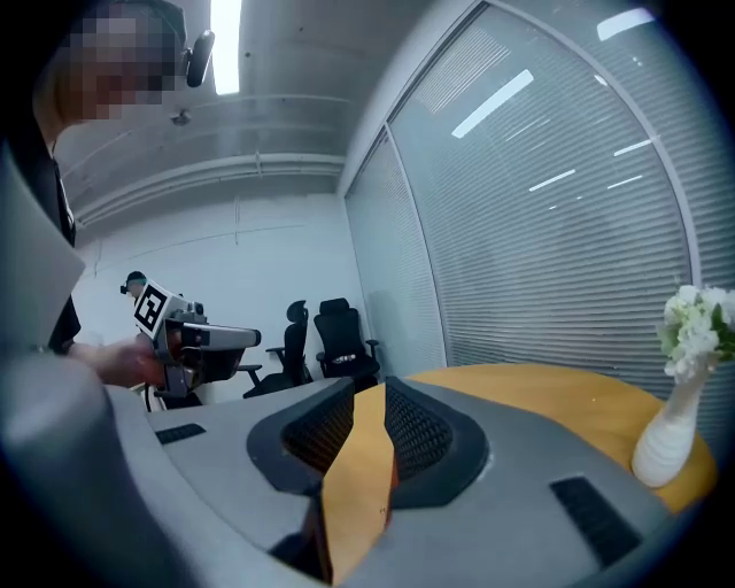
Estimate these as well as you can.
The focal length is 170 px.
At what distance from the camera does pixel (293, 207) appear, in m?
1.966 metres.
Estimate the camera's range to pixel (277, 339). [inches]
69.3 inches.
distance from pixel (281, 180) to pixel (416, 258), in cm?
213.5 centimetres.
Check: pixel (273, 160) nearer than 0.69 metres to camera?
No.
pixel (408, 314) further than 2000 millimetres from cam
No.
